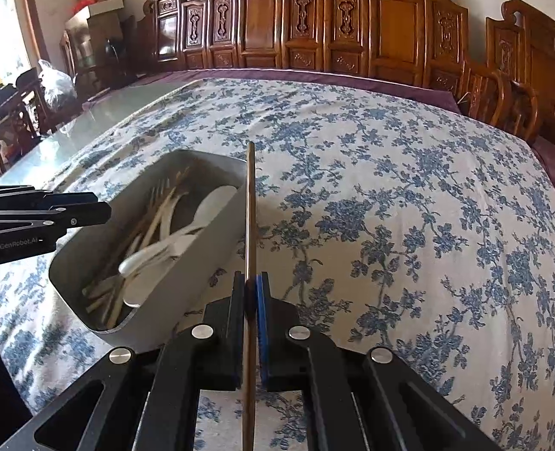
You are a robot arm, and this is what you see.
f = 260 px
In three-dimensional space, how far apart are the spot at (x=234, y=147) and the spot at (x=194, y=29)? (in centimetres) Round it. Around 146 centimetres, point to point.
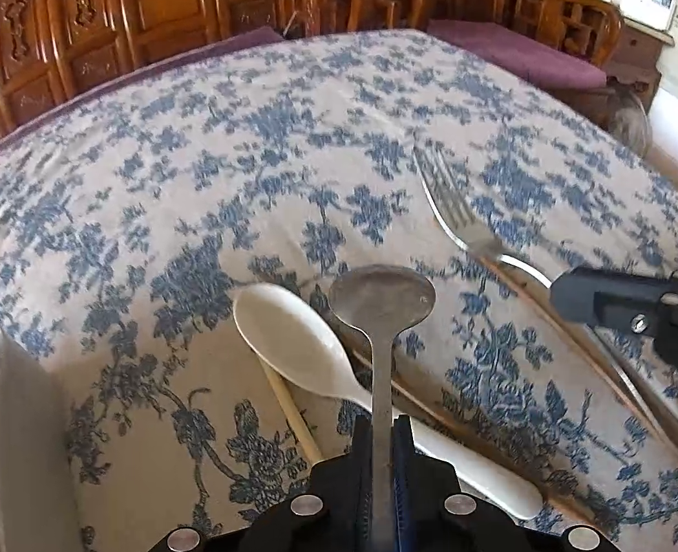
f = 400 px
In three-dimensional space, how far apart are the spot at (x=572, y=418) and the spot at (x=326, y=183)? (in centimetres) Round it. Around 21 centimetres, point to point.
